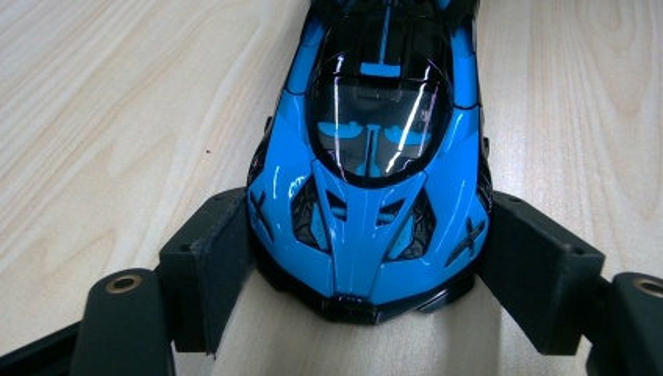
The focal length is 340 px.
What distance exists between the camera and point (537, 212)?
0.251 ft

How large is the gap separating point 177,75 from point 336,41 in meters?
0.087

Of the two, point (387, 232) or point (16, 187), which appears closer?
point (387, 232)

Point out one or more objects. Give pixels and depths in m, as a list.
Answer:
- car (368,174): 0.084 m

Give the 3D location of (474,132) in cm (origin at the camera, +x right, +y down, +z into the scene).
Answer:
(3.7, -1.4, 8.8)

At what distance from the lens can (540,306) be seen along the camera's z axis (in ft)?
0.219

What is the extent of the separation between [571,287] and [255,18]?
16.7 centimetres

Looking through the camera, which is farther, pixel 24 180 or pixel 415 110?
pixel 24 180

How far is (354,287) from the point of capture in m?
0.077

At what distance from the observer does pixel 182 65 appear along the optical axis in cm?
15.2

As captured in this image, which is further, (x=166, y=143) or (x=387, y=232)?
(x=166, y=143)

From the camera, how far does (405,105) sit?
0.293ft

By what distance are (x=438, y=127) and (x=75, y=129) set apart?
141 millimetres

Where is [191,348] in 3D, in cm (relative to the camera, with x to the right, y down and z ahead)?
(-2.7, 3.1, 6.6)

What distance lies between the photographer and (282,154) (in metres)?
0.088

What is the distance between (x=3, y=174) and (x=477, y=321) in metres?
0.174

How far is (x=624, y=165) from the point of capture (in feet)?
0.385

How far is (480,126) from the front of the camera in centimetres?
9.0
